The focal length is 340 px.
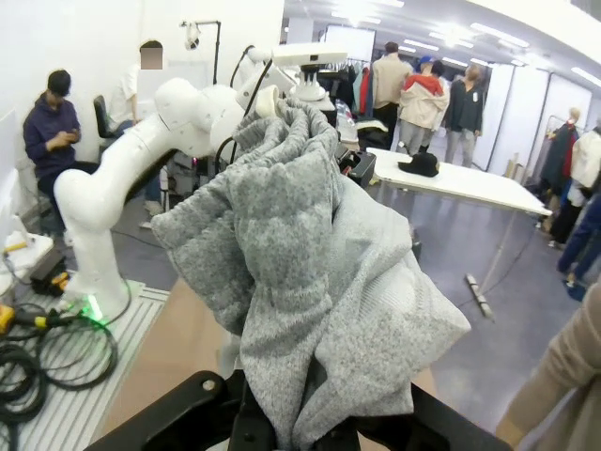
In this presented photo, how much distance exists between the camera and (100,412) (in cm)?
58.2

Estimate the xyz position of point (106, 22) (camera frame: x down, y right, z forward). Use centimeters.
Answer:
(-223.2, -201.0, 261.8)

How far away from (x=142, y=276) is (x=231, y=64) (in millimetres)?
2555

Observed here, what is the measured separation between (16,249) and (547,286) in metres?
3.52

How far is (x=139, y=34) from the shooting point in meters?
3.20

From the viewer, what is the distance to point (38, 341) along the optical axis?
673 mm

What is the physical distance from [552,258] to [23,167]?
5021 millimetres

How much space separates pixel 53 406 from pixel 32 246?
1.955ft

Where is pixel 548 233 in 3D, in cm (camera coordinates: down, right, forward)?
(-5.1, 291.9, 328.1)

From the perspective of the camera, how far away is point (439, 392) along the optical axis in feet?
4.97

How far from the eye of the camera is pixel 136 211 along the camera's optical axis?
277.7 cm

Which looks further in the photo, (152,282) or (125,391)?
(152,282)

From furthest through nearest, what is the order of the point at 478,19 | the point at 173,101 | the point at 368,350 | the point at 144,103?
the point at 478,19 > the point at 144,103 > the point at 173,101 > the point at 368,350

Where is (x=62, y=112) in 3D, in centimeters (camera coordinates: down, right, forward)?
(-89.5, -170.0, 190.1)

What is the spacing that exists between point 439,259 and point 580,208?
192.0 centimetres

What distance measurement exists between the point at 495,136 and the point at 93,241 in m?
5.80

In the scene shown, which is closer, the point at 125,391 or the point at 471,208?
the point at 125,391

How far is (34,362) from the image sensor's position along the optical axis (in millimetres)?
605

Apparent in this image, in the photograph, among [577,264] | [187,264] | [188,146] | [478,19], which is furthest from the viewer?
[478,19]

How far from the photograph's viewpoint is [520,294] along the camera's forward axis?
7.543 feet

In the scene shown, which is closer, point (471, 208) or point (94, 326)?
point (94, 326)

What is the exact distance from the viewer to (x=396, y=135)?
3805mm

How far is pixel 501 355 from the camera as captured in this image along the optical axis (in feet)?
5.70
